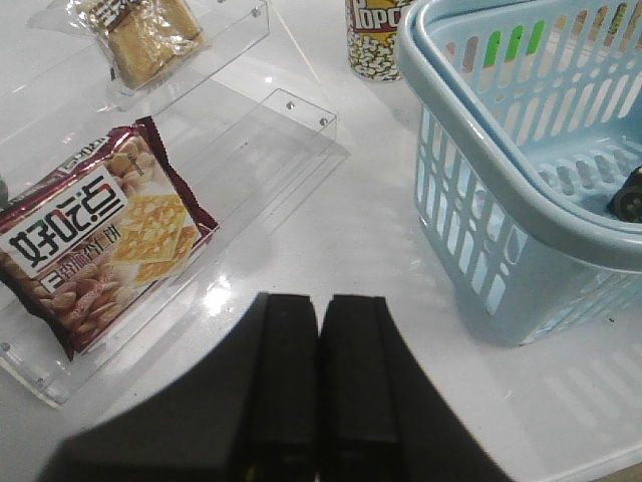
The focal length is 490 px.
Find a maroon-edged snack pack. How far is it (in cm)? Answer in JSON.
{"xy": [112, 225], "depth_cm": 34.9}
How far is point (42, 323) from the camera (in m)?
0.394
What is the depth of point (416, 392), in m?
0.081
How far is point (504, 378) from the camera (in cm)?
36.7
